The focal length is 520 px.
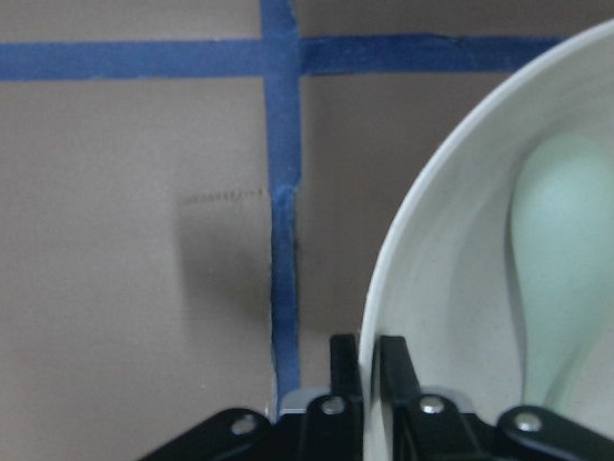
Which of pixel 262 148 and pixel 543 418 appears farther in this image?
pixel 262 148

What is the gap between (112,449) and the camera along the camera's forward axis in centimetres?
18.1

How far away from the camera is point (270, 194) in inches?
6.32

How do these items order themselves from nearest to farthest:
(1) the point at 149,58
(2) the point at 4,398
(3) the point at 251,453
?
(3) the point at 251,453 → (1) the point at 149,58 → (2) the point at 4,398

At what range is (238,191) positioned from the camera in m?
0.160

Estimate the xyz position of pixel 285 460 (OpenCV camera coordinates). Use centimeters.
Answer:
(-0.4, 3.8, 8.6)

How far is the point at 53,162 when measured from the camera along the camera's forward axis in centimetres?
15.6

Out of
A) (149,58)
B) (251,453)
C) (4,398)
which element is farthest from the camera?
(4,398)

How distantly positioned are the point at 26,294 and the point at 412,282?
12.1cm

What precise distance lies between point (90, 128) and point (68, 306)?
5.7cm

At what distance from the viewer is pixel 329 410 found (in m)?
0.109

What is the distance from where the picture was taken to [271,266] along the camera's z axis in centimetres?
16.6

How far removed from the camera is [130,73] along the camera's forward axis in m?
0.151

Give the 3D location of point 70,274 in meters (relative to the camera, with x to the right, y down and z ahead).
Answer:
(-0.073, 0.014, 0.165)

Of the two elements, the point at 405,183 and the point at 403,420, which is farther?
the point at 405,183

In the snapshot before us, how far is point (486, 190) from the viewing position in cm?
15.8

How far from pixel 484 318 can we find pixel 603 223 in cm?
4.7

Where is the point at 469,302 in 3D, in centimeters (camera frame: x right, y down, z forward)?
(5.3, 2.4, 16.9)

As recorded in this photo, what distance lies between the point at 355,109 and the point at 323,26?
0.025 metres

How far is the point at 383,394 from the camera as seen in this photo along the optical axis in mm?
134

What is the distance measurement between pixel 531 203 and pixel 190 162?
0.104 m

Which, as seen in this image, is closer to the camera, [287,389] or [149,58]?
[149,58]
